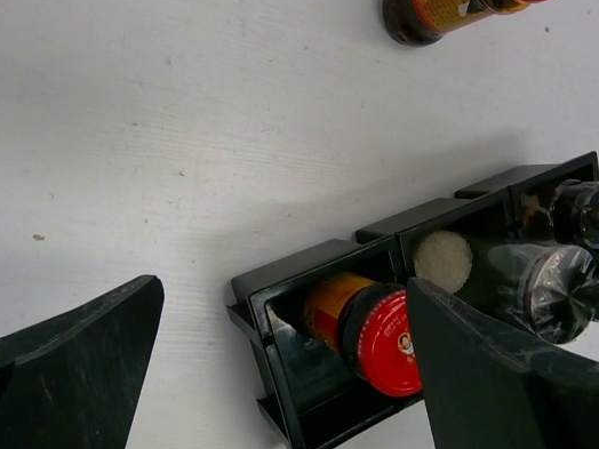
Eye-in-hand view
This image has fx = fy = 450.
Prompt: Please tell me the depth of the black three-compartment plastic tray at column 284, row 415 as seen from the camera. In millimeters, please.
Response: 305mm

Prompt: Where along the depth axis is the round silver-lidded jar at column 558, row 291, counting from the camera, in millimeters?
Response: 296mm

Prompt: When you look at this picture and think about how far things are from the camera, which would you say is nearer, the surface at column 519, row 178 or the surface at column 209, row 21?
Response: the surface at column 209, row 21

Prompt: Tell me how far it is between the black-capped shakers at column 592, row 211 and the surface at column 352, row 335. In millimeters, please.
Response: 245mm

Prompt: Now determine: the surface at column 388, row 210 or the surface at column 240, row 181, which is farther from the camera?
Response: the surface at column 388, row 210

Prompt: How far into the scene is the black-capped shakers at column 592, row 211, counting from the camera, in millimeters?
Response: 368mm

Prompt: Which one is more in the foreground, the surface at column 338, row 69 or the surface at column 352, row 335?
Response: the surface at column 352, row 335

